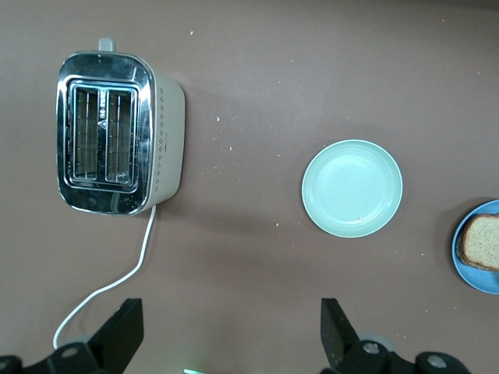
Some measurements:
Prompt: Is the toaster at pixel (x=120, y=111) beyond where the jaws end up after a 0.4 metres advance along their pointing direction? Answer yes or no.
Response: no

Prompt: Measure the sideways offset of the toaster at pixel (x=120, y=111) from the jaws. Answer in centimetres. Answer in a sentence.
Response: The lateral shift required before the jaws line up with the toaster at pixel (x=120, y=111) is 19.4 centimetres left.

